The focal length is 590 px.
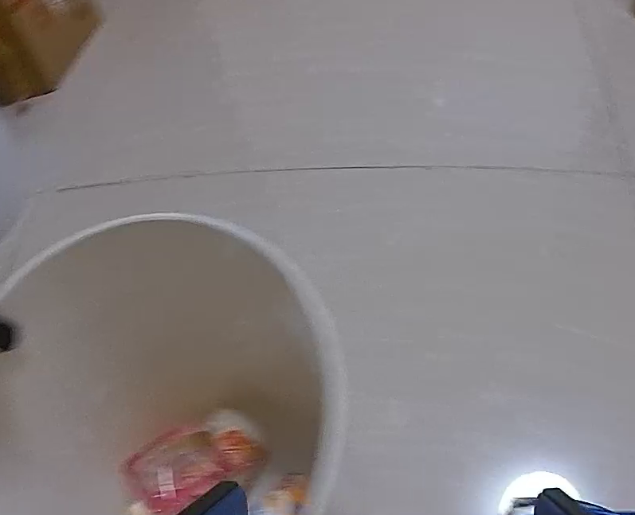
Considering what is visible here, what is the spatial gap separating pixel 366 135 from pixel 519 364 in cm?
34.0

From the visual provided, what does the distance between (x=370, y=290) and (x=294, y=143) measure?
0.24 meters

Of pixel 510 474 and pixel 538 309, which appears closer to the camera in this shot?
pixel 510 474

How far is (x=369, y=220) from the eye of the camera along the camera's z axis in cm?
64.4

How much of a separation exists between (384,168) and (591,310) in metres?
0.28

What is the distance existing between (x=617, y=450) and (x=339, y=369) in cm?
32.6

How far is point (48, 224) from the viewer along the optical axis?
0.76 metres

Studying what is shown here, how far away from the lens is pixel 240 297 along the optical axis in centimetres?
35.5

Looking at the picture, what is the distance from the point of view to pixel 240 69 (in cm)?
86.0

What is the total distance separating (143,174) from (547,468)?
0.59m

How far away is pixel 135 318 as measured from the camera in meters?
0.39

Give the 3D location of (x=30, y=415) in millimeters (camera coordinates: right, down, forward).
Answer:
(-193, 95, 363)

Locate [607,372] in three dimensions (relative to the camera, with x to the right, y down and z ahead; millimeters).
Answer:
(259, 96, 496)

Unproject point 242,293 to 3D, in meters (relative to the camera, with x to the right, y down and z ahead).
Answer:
(-0.043, 0.020, 0.350)

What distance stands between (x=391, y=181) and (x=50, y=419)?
0.44 m

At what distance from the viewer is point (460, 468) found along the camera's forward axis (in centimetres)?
47.3

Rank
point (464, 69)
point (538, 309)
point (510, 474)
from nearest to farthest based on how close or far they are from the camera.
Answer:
point (510, 474)
point (538, 309)
point (464, 69)

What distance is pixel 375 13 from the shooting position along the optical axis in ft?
2.92

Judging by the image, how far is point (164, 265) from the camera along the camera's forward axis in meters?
0.35

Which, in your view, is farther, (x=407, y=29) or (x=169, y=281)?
(x=407, y=29)

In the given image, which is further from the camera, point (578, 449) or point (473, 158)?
point (473, 158)

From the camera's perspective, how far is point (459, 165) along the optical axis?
67.0cm

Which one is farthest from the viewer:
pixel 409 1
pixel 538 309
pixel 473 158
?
pixel 409 1
